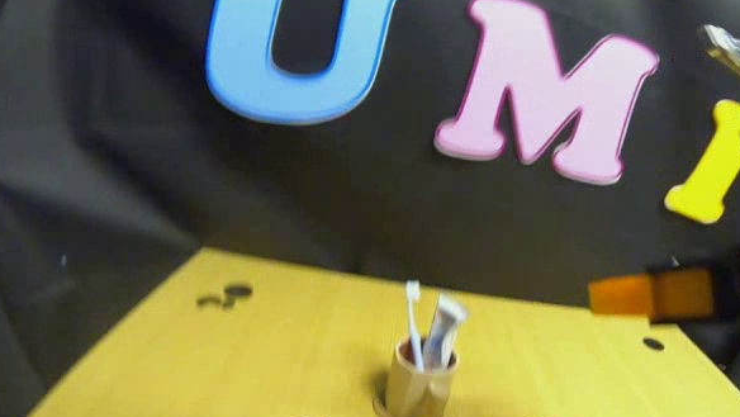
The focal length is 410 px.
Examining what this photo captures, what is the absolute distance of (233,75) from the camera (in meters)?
0.618

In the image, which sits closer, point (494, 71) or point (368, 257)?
point (494, 71)

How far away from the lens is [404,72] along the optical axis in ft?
2.016

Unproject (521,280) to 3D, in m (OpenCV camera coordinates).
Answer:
(0.311, 0.167, 0.780)

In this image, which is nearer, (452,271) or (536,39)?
(536,39)

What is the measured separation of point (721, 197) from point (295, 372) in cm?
90.3

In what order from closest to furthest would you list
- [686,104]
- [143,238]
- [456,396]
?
1. [456,396]
2. [686,104]
3. [143,238]

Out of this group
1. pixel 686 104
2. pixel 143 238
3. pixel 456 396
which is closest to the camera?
pixel 456 396

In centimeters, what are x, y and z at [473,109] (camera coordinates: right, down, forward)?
(16.3, -18.6, 62.9)

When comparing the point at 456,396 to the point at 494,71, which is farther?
the point at 494,71

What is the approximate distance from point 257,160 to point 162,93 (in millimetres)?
236

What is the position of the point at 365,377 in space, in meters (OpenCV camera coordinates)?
(-0.012, 0.262, 0.514)

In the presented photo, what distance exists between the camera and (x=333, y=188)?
0.722 metres

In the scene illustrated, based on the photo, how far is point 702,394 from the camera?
1.440 ft

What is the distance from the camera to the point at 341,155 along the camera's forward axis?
685mm

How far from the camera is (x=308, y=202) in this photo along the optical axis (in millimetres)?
744

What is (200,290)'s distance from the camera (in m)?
0.668

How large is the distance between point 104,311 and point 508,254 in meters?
0.852

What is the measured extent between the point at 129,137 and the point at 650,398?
1.042 metres

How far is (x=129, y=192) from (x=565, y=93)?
82.1 cm

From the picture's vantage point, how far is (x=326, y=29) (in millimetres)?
587

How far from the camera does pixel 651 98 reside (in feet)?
1.906

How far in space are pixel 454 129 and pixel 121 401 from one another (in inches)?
25.91
